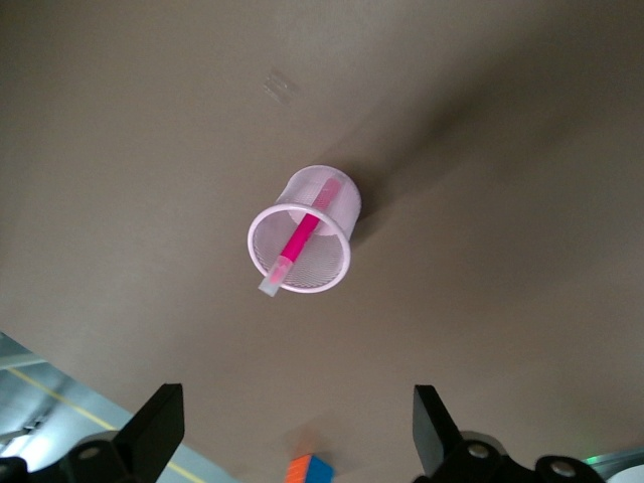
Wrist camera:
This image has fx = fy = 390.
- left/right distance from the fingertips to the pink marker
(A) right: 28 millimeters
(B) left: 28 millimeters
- B
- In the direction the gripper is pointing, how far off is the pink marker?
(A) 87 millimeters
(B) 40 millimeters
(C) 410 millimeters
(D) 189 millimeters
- D
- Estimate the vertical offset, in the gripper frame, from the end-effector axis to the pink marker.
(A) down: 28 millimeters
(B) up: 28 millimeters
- B
